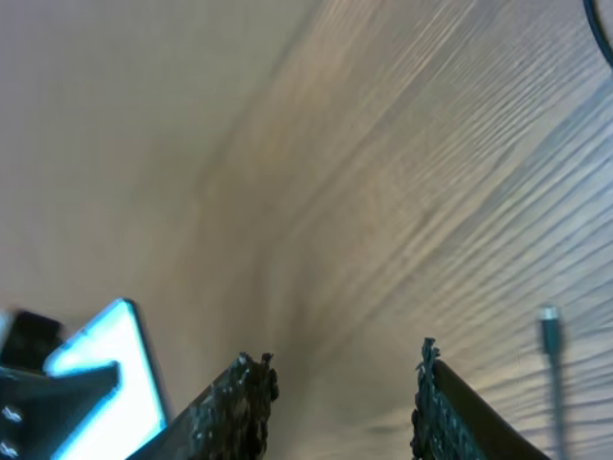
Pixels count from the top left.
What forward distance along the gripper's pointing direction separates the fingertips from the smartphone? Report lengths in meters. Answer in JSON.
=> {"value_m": 0.098}
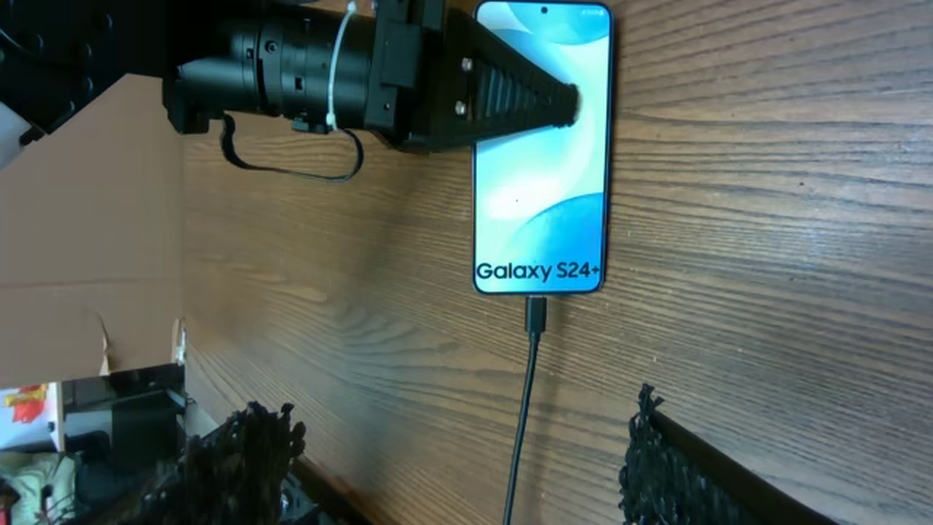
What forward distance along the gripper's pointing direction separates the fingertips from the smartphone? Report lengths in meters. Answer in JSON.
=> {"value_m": 0.199}
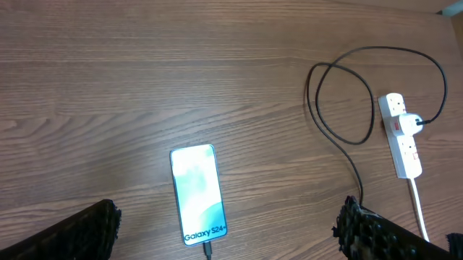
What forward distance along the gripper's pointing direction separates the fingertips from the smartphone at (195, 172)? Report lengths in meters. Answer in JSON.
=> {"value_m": 0.259}
